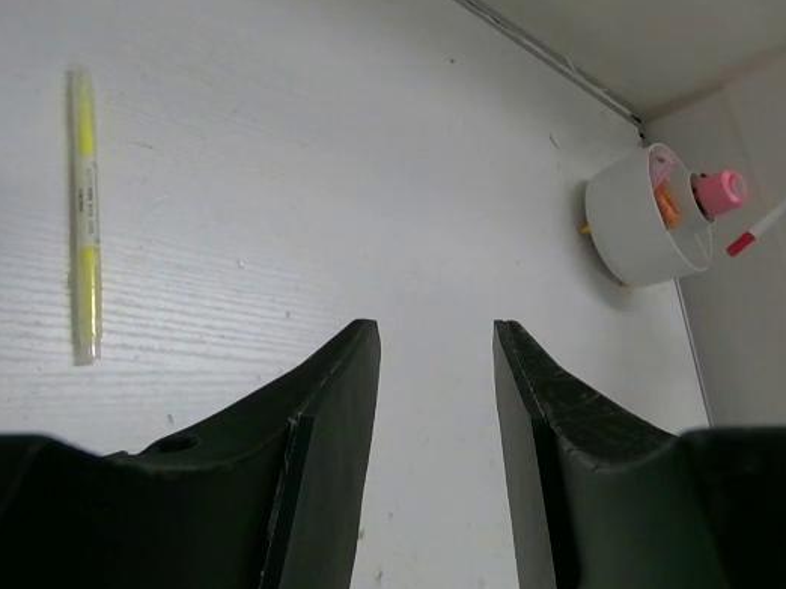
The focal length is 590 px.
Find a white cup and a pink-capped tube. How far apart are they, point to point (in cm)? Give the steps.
White cup: at (634, 220), depth ≈ 60.6 cm
Pink-capped tube: at (717, 187), depth ≈ 60.0 cm
Gap in the image plane ≈ 9.0 cm
Depth gap = 60.6 − 60.0 = 0.6 cm
Total distance = √(gap in the image plane² + depth gap²) = √(9.0² + 0.6²) = 9.0 cm
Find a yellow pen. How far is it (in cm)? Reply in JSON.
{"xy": [82, 213], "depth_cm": 28.3}
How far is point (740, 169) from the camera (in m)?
0.858
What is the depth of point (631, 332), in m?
0.680
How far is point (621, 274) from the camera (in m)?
0.652
